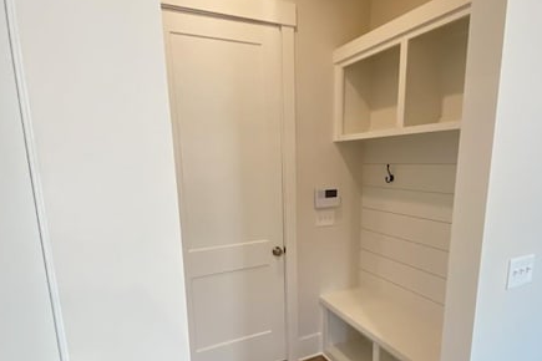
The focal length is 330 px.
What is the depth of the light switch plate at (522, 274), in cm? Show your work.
Endpoints: (534, 254), (507, 289)
Actual size ~ 16.5 cm
Apparent size = sqrt((534 - 507)**2 + (289 - 254)**2) = 44 px
Distance = focal length * actual size / apparent size = 330 * 16.5 / 44 = 123.8 cm
